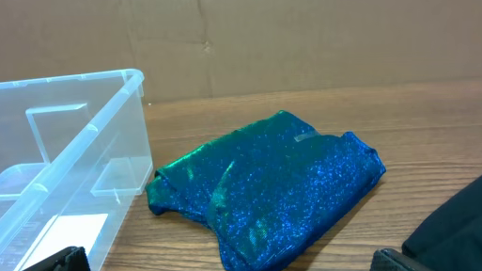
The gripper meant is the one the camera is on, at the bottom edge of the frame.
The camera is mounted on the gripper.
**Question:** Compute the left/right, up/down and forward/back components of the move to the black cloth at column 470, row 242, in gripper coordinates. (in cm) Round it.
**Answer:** Right 21 cm, down 11 cm and forward 14 cm.

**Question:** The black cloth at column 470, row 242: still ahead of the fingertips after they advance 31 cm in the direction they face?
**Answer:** No.

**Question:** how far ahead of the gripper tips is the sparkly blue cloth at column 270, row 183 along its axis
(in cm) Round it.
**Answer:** 20 cm.

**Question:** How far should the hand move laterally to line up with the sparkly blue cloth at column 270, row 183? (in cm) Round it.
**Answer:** Right 4 cm.

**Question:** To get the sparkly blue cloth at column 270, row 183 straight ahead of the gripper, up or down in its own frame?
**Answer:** Down.

